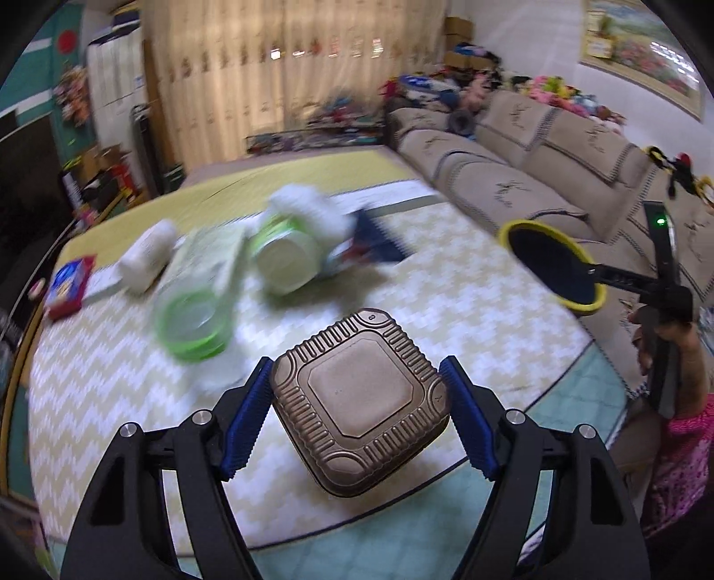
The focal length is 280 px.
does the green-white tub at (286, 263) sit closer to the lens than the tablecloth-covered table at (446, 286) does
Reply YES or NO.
YES
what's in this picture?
a gripper holds a square brown ribbed object over a cloth-covered table with containers on it, in a living room with a long sofa, while someone on the right holds another black device.
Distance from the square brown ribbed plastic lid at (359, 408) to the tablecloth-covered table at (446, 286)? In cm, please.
19.3 cm
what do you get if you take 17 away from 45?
you get 28.
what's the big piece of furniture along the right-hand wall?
it's a beige sofa.
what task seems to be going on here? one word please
grasping
